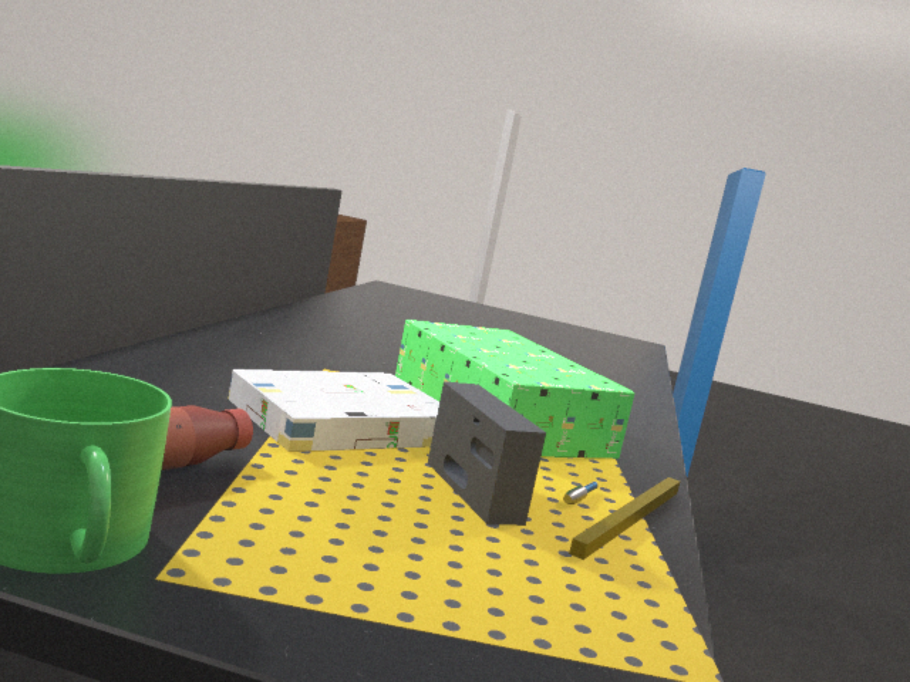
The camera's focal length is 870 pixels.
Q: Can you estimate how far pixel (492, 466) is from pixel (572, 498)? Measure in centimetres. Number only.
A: 9.2
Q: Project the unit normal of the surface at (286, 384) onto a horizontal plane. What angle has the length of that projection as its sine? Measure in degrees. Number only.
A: 0
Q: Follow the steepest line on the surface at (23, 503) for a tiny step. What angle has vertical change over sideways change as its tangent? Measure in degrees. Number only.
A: 88
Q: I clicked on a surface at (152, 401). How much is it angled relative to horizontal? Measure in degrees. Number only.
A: 89
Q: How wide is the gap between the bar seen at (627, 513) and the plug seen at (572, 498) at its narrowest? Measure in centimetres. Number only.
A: 3.4
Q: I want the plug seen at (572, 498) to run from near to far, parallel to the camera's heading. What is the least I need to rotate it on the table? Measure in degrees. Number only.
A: 30
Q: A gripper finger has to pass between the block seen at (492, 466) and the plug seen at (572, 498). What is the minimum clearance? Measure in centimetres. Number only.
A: 5.4
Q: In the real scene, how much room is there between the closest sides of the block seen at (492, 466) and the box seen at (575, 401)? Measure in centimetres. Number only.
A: 5.4
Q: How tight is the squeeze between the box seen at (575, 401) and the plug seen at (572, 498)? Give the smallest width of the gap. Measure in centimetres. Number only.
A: 7.6
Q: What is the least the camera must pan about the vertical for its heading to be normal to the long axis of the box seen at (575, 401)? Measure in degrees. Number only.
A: 63
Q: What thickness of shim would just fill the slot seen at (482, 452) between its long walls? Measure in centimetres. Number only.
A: 1.4
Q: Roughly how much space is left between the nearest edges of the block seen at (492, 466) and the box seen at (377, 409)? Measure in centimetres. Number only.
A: 3.4
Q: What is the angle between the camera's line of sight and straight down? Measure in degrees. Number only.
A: 79
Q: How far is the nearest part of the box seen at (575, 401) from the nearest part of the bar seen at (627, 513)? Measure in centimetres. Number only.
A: 7.4
